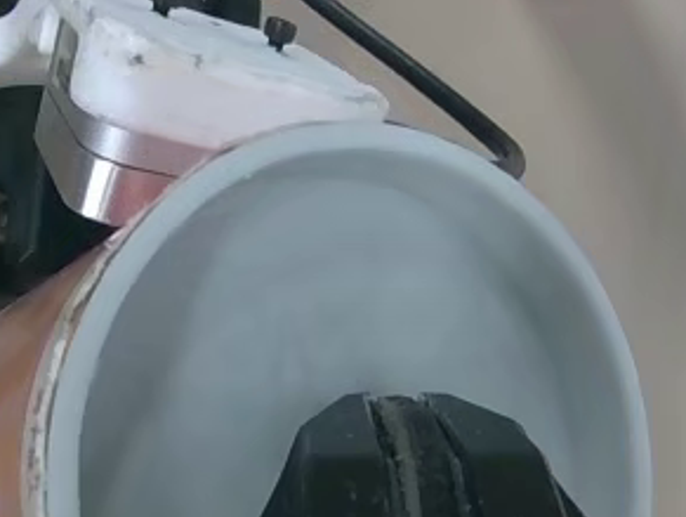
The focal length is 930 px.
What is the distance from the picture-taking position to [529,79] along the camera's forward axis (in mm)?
335

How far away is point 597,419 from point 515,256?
22mm

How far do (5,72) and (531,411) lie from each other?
0.108 m

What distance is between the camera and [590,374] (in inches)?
4.24

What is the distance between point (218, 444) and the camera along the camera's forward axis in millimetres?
99

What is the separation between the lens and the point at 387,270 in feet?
0.361

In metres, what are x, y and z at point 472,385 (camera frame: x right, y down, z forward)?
(0.016, 0.015, 0.110)

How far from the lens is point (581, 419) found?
0.109 m

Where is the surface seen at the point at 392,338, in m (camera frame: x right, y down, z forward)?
(0.006, 0.010, 0.111)

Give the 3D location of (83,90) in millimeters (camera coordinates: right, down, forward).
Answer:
(-34, -22, 124)

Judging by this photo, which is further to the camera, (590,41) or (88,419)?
(590,41)

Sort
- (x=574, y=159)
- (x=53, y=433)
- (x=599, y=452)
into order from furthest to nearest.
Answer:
(x=574, y=159)
(x=599, y=452)
(x=53, y=433)

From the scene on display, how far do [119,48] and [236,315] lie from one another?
43 millimetres

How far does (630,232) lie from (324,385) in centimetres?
25.4

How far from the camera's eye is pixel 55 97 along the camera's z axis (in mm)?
133

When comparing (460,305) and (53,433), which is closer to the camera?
(53,433)

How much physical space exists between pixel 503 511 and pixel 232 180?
4.2cm

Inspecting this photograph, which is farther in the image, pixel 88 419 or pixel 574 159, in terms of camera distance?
pixel 574 159

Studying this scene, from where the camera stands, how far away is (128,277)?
8.4cm

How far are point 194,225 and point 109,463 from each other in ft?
0.085

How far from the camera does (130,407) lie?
3.69 inches

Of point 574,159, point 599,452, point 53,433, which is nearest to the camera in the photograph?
point 53,433

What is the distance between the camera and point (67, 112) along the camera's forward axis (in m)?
0.128
